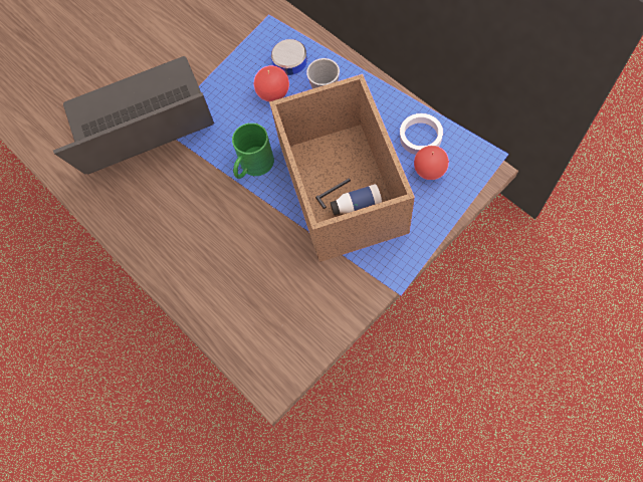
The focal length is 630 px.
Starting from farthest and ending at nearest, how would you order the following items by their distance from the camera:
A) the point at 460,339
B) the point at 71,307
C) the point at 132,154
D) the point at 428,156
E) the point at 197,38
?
the point at 71,307
the point at 460,339
the point at 197,38
the point at 132,154
the point at 428,156

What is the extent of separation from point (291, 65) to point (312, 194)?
329mm

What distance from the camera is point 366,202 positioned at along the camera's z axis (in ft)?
4.359

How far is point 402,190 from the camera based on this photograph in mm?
1221

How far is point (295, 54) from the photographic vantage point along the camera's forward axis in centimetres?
149.8

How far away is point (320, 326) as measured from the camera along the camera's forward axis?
127.5 cm

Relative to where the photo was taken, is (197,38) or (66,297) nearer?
(197,38)

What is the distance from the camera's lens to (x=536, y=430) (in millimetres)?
1930

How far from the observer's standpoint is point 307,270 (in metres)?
1.324

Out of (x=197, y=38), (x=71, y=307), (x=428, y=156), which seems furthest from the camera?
(x=71, y=307)

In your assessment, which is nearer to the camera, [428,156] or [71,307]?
[428,156]

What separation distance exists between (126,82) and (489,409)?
4.628ft

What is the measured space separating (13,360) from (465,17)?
179.5cm

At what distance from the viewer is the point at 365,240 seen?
51.10 inches

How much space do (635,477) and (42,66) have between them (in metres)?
1.993

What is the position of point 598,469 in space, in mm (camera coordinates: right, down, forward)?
(819, 676, 1876)

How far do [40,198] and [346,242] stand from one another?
155.9 centimetres

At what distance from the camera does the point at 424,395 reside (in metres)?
1.994

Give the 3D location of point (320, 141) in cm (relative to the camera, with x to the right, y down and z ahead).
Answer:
(-0.1, -22.7, 143.9)

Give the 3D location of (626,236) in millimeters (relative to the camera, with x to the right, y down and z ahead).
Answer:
(1034, -15, 2150)

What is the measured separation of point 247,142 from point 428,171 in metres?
0.406

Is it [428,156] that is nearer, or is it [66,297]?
[428,156]

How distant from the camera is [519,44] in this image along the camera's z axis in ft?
5.352
